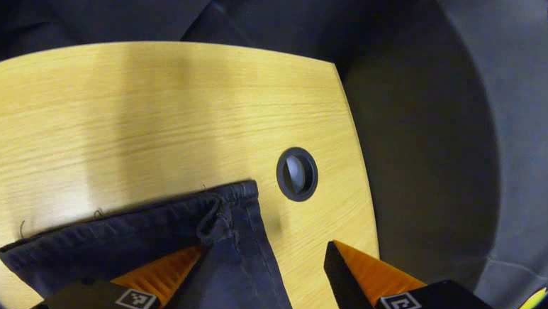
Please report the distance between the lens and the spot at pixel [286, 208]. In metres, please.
The depth is 0.215 metres.
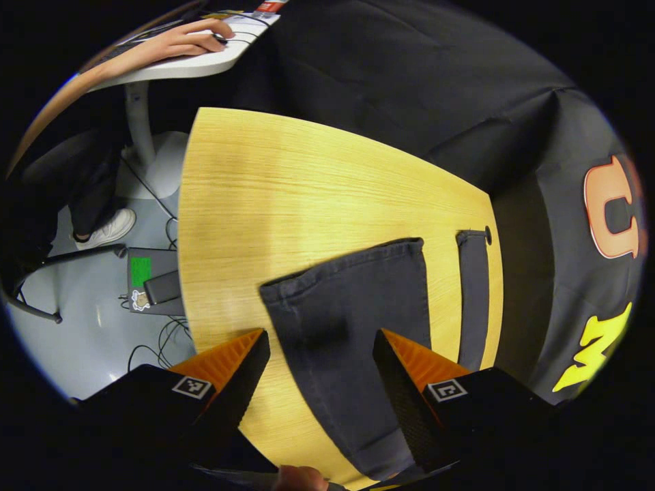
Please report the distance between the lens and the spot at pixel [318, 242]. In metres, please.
The depth is 0.173 metres.
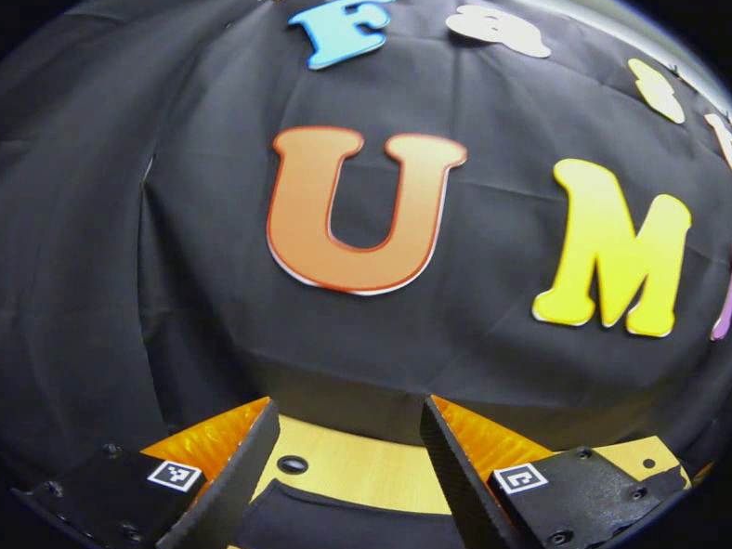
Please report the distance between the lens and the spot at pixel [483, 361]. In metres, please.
The depth is 0.391 metres.
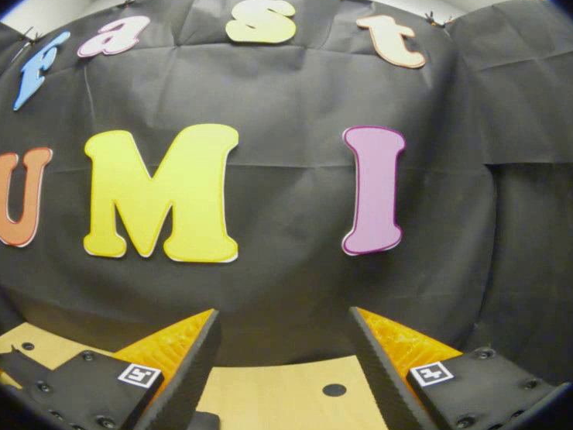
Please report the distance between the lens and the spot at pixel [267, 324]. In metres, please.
The depth is 0.539 metres.
